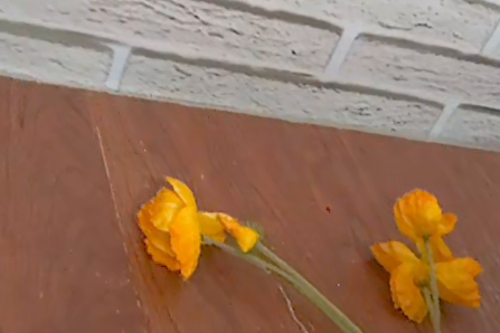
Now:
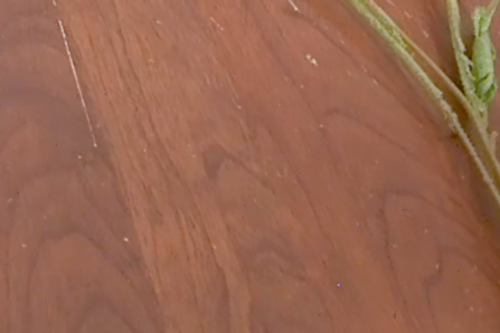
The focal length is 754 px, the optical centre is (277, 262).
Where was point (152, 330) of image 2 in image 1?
out of view
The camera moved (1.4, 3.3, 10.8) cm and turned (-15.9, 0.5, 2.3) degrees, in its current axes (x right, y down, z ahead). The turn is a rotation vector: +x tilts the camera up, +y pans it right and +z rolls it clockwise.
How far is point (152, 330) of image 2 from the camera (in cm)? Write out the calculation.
Match in image 1: out of view, so can't triangulate
Depth by eye ≈ 23.9 cm
